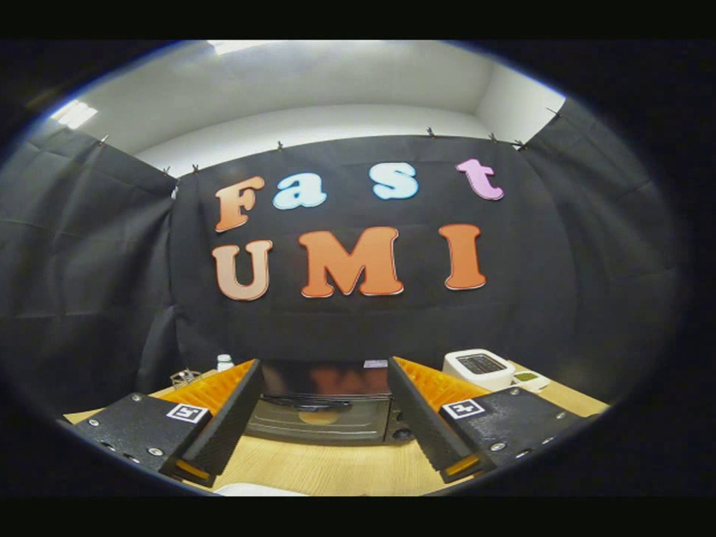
The spot at pixel 418,430 vs the spot at pixel 404,391: is the first one farther from the camera? (yes/no)
Answer: no
Does the spot at pixel 448,405 appear closer to the camera than the spot at pixel 462,387 in this picture? (yes/no)
Answer: yes
How far off is the spot at pixel 404,391 from the spot at pixel 210,414 (cm)?
Answer: 9.5 centimetres
